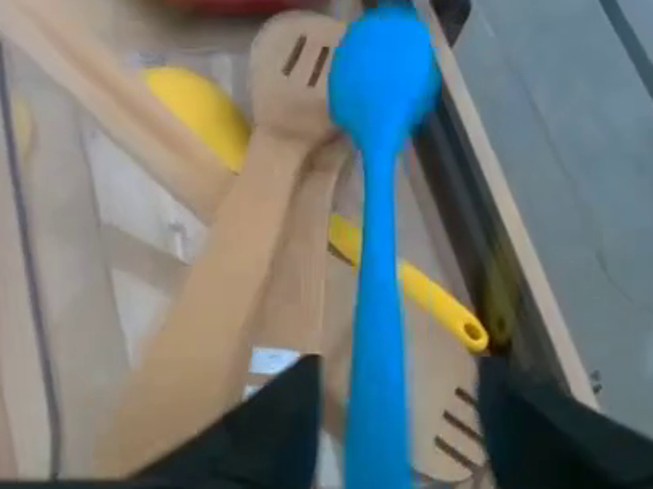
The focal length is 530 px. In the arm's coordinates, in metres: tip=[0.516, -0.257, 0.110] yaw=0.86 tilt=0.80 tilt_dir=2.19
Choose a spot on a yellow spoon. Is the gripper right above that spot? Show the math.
Yellow spoon: at (199, 107)
Where the gripper would land: (310, 443)
Offset right in the picture ≈ -0.060 m
Offset up in the picture ≈ 0.151 m
Picture right, in the arm's axes = (cos(yaw), sin(yaw)) = (cos(0.86), sin(0.86)) = (0.652, 0.758)
Picture up, in the arm's axes = (-sin(yaw), cos(yaw)) = (-0.758, 0.652)
Move = offset right · picture right + offset up · picture up = -0.060 · (0.652, 0.758) + 0.151 · (-0.758, 0.652) = (-0.154, 0.053) m
Target = tip + move = (0.516, -0.257) + (-0.154, 0.053) = (0.362, -0.204) m
Distance to move = √((-0.154)² + 0.053²) = 0.163 m
Lined up (within 0.02 m)? 0.163 ≥ 0.02, so no
